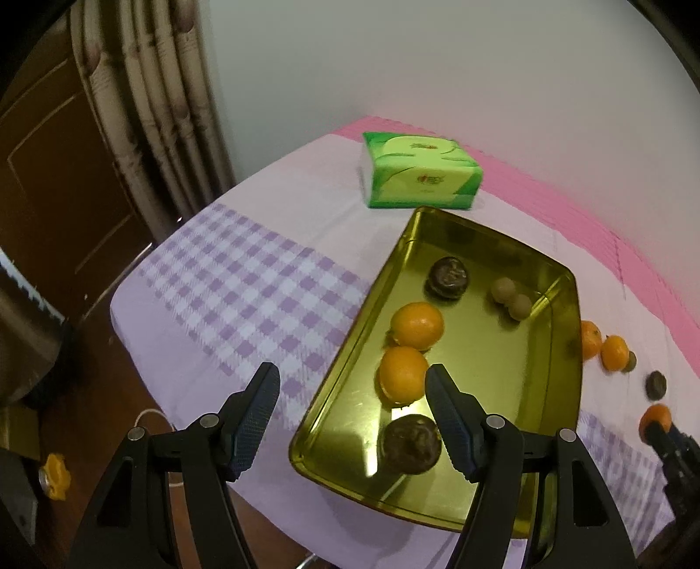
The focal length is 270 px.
The surface at (539, 294) is how far from the surface at (425, 91)? (Unit: cm) Just the number.
=> 42.2
Between the surface at (425, 91) and the surface at (539, 294), which is nearer the lens?
=> surface at (539, 294)
If you measured straight from the surface at (494, 423) to the surface at (318, 309) with a ruler, what would you get? (Unit: cm) Just the number.
=> 17.4
I'd like to know the distance between the surface at (209, 151) and the surface at (327, 173). (Unit: cm) Just the number.
=> 79.5
